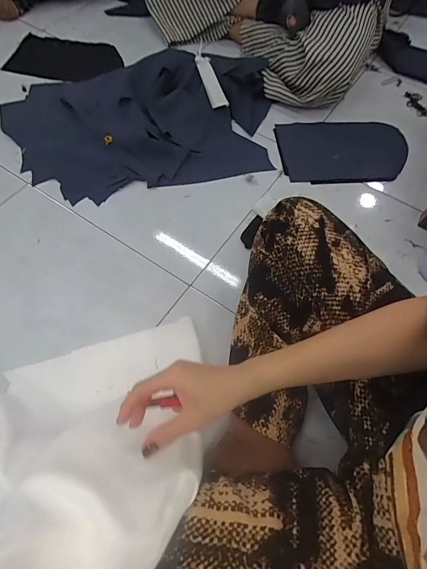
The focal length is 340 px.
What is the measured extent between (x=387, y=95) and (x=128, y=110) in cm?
61.7

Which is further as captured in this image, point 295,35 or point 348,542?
point 295,35

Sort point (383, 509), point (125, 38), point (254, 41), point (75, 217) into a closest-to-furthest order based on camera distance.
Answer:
point (383, 509) → point (75, 217) → point (254, 41) → point (125, 38)

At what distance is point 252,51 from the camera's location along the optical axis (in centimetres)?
82.7

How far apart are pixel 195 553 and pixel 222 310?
31.8 centimetres

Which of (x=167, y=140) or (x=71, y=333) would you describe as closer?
(x=71, y=333)

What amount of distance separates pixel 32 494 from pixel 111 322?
268 millimetres

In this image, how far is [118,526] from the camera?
306 mm

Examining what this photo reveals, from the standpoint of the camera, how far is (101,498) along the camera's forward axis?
0.322 meters

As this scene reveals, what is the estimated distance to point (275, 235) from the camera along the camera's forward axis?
0.477m

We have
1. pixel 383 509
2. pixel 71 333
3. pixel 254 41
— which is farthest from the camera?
pixel 254 41

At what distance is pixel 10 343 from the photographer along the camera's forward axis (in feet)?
1.752

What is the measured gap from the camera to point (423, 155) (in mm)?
723

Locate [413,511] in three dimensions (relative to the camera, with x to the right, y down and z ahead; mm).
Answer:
(147, 166, 248)

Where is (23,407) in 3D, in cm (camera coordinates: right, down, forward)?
(-25.5, 16.6, 46.3)

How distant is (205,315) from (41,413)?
0.266 meters

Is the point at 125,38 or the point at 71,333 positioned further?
the point at 125,38

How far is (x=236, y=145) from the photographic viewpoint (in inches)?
28.37

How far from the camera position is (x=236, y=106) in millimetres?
755

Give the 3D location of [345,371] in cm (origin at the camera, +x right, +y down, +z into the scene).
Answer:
(13.9, 9.1, 35.4)

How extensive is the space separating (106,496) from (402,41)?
45.55 inches

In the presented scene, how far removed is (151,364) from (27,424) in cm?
17.2

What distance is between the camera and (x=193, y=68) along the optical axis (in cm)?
70.2
